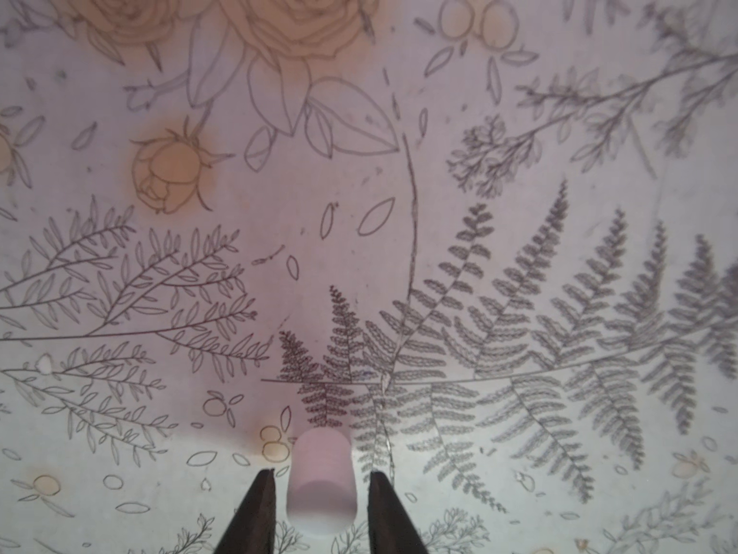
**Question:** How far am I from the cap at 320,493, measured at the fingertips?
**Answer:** About 0.010 m

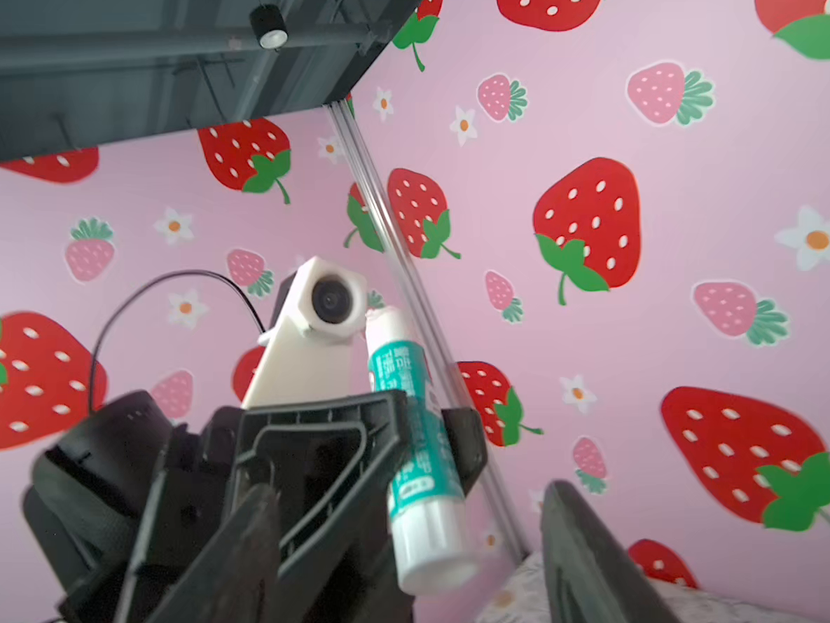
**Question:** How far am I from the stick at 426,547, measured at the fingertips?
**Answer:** About 0.015 m

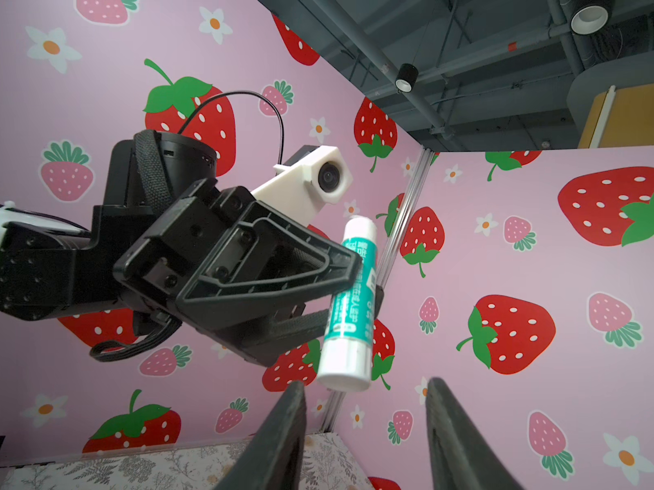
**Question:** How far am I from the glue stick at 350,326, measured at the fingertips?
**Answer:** About 0.024 m

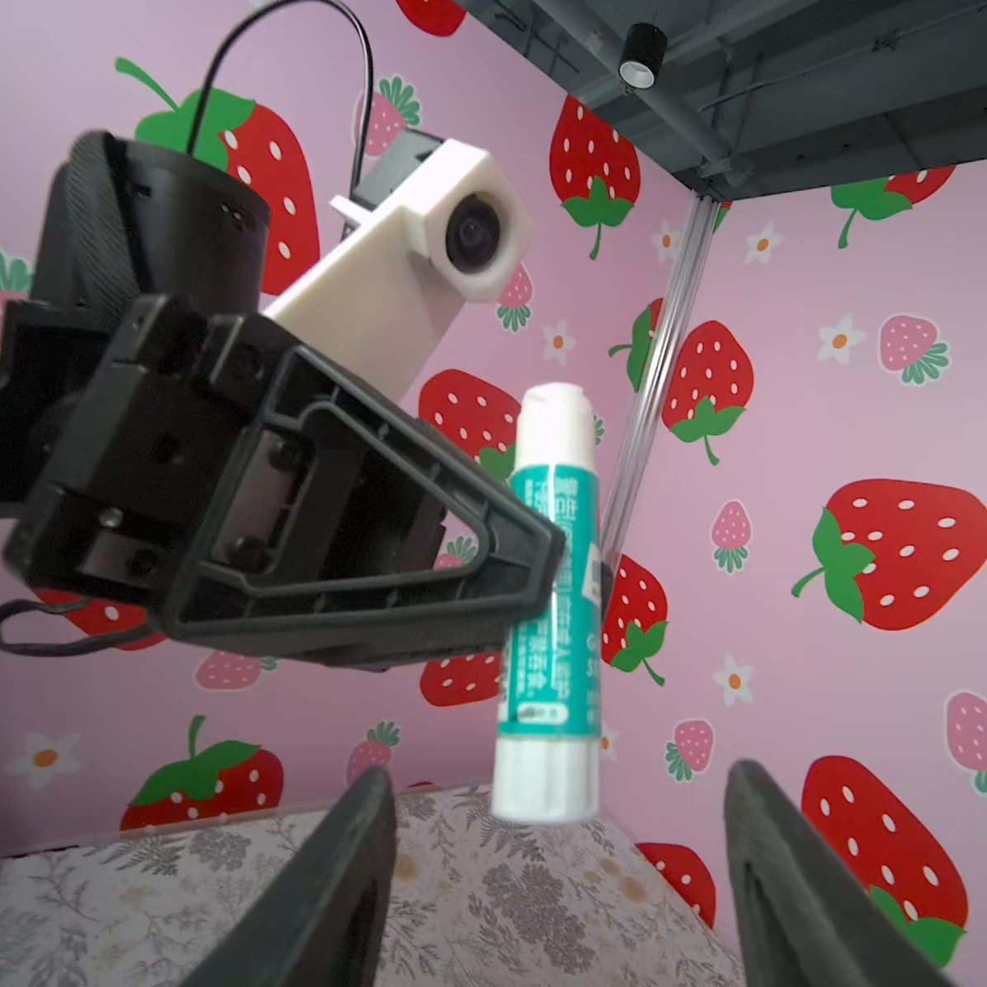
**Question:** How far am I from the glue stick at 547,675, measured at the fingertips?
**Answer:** About 0.019 m

